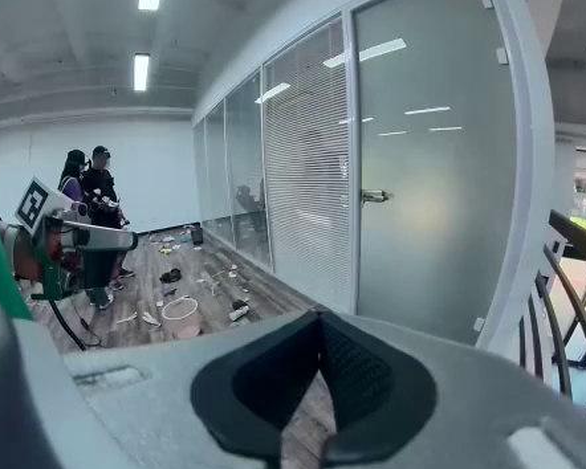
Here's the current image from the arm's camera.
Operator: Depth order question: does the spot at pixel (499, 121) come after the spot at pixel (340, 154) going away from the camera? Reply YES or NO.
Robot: NO
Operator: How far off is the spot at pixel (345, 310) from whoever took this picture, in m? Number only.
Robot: 1.49
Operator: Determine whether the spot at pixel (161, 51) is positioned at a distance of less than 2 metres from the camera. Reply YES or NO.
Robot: NO
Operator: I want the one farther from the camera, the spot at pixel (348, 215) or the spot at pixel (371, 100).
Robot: spot at pixel (348, 215)
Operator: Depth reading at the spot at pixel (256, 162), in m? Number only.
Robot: 2.01
